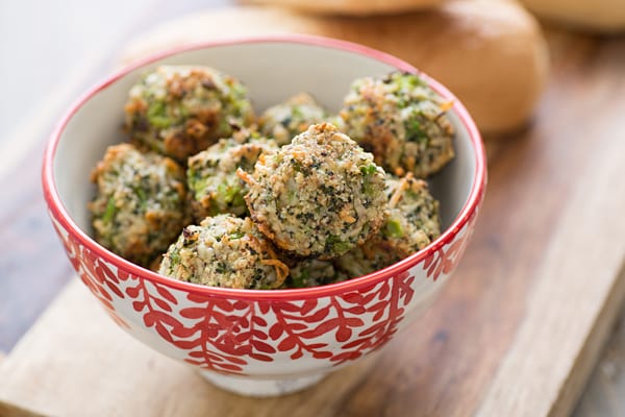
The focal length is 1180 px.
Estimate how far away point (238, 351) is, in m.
0.371
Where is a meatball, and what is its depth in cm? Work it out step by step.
Position in the image: (317, 194)
Edge pixels: (245, 198), (383, 190)
Size in the image = √((383 − 245)² + (198 − 190)²) = 138 px
True size ≈ 4.2 cm
Distance from the camera = focal length × true size ÷ size in the image = 1180 × 4.2 ÷ 138 = 35.9 cm
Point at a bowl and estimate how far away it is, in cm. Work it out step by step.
Position in the image: (258, 318)
Edge pixels: (46, 199), (458, 259)
Size in the image = √((458 − 46)² + (259 − 199)²) = 416 px
True size ≈ 13.3 cm
Distance from the camera = focal length × true size ÷ size in the image = 1180 × 13.3 ÷ 416 = 37.7 cm
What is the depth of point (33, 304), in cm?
48.3
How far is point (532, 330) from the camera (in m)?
0.459
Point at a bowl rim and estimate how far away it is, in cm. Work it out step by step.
Position in the image: (267, 294)
Edge pixels: (42, 181), (485, 172)
Size in the image = √((485 − 42)² + (181 − 172)²) = 443 px
True size ≈ 14.1 cm
Distance from the camera = focal length × true size ÷ size in the image = 1180 × 14.1 ÷ 443 = 37.6 cm
